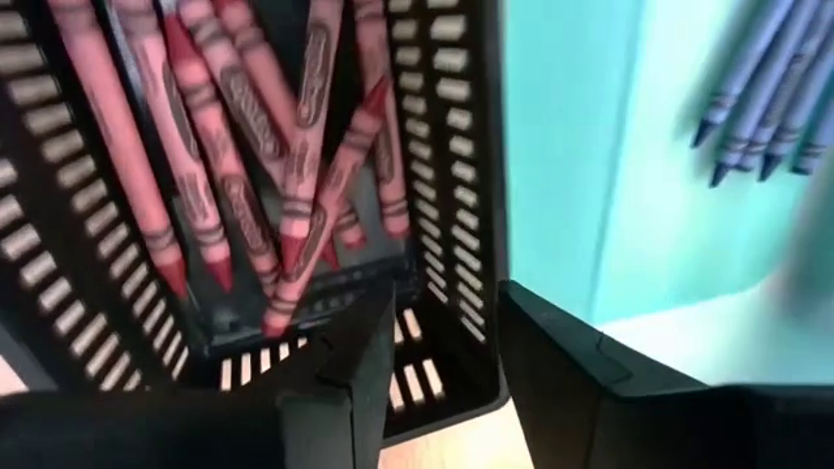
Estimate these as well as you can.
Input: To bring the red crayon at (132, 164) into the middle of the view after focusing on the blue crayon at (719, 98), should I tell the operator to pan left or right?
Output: Left.
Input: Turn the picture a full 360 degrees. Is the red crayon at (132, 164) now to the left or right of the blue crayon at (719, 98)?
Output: Left.
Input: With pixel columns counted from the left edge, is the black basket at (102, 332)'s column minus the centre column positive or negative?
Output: Negative.
